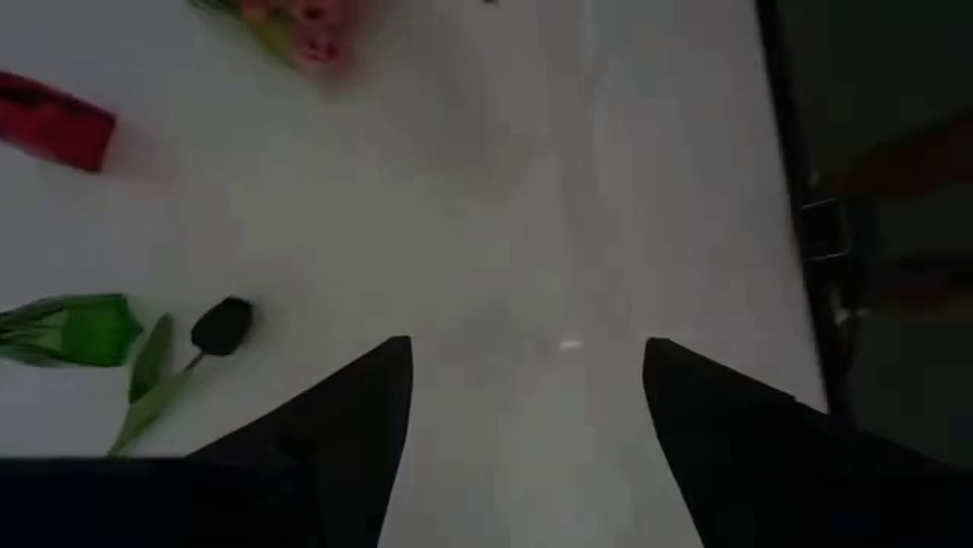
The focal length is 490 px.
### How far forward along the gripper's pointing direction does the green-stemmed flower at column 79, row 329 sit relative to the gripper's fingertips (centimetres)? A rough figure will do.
roughly 23 cm

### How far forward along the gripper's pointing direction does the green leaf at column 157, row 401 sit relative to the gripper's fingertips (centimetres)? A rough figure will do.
roughly 23 cm

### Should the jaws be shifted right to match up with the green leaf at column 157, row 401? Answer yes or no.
no

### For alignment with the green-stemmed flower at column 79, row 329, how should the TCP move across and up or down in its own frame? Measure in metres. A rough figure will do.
0.31 m left, 0.10 m down

